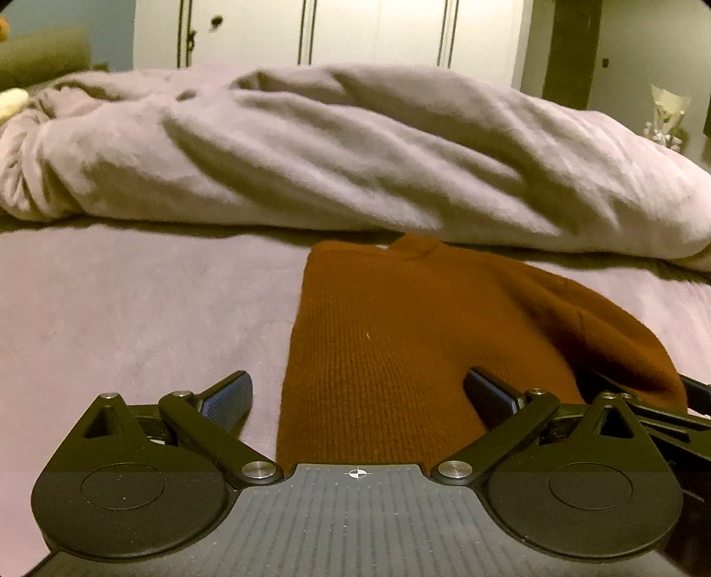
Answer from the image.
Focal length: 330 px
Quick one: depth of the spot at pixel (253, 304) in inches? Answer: 8.2
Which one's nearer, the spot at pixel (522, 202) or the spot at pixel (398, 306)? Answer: spot at pixel (398, 306)
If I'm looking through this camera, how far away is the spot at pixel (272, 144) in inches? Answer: 10.0
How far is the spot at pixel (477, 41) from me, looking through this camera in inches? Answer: 56.3
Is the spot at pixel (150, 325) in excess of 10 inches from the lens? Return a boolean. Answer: false
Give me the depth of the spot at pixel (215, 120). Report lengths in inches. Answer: 10.1
